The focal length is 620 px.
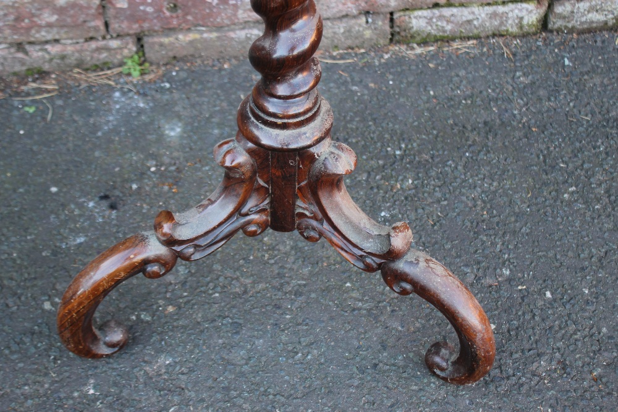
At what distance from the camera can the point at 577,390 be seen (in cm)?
143

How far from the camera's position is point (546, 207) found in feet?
6.03

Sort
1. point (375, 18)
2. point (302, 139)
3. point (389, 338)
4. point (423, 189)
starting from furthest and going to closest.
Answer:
point (375, 18)
point (423, 189)
point (389, 338)
point (302, 139)

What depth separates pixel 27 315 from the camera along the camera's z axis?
1522 millimetres

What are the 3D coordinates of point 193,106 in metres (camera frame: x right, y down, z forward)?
(-0.39, -0.33, 2.09)

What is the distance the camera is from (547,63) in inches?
90.7

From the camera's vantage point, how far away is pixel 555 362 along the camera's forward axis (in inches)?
58.5

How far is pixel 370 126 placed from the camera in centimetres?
205

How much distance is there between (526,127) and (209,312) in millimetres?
1217

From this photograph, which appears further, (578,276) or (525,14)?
(525,14)

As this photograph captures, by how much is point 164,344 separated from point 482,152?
3.76 feet

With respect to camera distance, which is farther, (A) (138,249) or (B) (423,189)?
(B) (423,189)

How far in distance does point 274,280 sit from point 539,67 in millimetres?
1334

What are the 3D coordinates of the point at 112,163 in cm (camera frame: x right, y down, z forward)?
(-60, -13, 189)

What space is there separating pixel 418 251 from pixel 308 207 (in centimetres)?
25

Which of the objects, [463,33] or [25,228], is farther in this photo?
[463,33]

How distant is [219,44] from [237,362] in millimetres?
1236

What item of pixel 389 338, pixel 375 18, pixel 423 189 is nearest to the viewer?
pixel 389 338

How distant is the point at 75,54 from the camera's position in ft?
7.08

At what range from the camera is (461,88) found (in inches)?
86.8

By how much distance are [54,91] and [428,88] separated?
1.29 m

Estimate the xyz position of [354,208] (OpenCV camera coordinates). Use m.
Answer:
(0.10, 0.01, 1.33)

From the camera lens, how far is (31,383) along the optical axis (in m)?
1.40
